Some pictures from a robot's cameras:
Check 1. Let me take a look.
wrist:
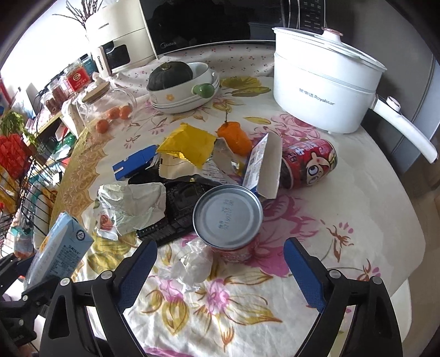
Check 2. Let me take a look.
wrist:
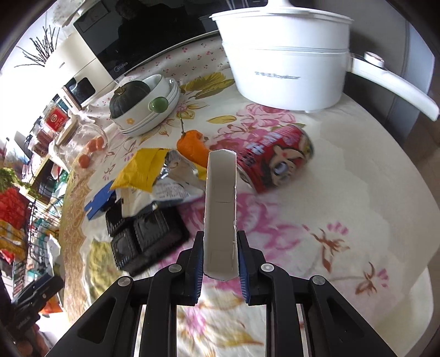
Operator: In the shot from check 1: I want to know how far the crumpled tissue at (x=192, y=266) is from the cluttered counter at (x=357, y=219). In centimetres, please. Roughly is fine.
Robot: distance from the crumpled tissue at (x=192, y=266) to the cluttered counter at (x=357, y=219) is roughly 23 cm
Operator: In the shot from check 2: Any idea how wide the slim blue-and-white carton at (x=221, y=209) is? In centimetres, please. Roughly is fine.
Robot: The breadth of the slim blue-and-white carton at (x=221, y=209) is about 2 cm.
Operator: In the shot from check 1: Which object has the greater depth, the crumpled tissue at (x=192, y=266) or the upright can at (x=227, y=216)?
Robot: Between the crumpled tissue at (x=192, y=266) and the upright can at (x=227, y=216), the more distant from the lens is the crumpled tissue.
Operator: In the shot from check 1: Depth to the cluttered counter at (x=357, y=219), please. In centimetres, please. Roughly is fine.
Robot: Seen from the camera, the cluttered counter at (x=357, y=219) lies at a depth of 18 cm.
